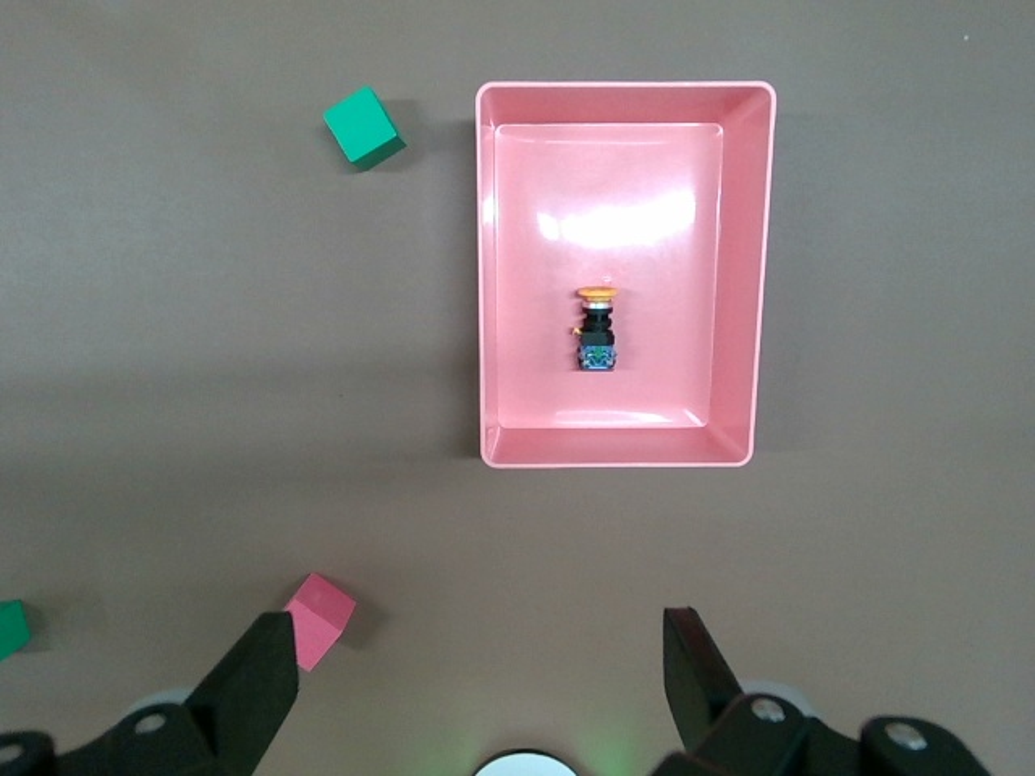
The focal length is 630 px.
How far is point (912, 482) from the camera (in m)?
0.651
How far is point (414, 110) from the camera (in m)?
0.587
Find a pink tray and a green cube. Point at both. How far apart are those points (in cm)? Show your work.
Pink tray: at (631, 186), depth ≈ 59.6 cm
Green cube: at (361, 125), depth ≈ 54.4 cm
Gap across the image ≈ 24.8 cm
Depth gap = 59.6 - 54.4 = 5.2 cm
Distance = sqrt(gap across the image^2 + depth gap^2) = sqrt(24.8^2 + 5.2^2) = 25.3 cm
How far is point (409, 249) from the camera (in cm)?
61.2
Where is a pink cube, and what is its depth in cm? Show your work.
Pixel: (321, 610)
Edge pixels: (289, 604), (335, 639)
Apparent size = sqrt((335 - 289)^2 + (639 - 604)^2) = 58 px
Real size ≈ 5.9 cm
Depth = focal length * real size / apparent size = 630 * 5.9 / 58 = 64.1 cm
